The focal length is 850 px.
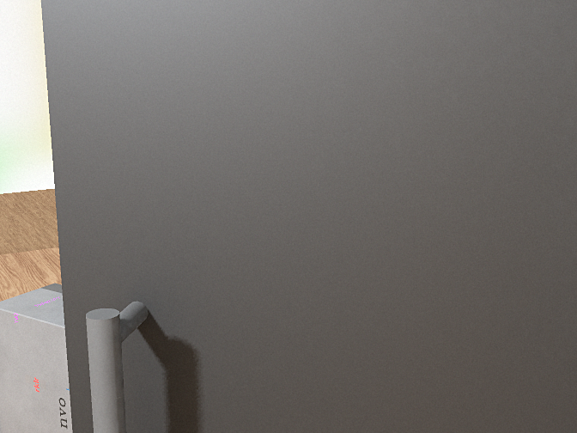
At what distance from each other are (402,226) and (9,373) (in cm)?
43.3

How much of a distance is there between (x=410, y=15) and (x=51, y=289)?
463mm

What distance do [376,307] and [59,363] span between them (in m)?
0.36

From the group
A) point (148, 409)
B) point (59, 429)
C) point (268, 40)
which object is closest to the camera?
point (268, 40)

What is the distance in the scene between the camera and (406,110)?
273 millimetres

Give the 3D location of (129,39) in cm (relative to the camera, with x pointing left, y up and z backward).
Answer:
(5.3, 5.9, -28.5)

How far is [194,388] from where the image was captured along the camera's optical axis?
12.25 inches

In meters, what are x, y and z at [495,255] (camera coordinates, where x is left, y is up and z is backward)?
(-0.067, -0.013, -0.278)

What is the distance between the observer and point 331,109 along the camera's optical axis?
277 mm

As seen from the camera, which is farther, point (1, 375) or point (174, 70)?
point (1, 375)

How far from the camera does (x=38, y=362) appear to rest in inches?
23.71

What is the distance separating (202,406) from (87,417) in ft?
0.15

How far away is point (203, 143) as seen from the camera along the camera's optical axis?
28.9 centimetres

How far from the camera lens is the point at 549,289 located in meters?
0.28

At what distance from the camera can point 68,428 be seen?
1.962 feet

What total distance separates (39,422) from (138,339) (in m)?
0.35

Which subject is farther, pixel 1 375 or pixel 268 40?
pixel 1 375

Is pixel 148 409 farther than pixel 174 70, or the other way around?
pixel 148 409

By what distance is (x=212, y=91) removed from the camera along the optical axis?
0.28 metres

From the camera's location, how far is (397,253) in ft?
0.93

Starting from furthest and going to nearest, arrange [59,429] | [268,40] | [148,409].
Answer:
[59,429] → [148,409] → [268,40]

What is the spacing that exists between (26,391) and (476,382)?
16.54 inches

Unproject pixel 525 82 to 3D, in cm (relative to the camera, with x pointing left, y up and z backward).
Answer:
(-7.3, 4.1, -26.4)
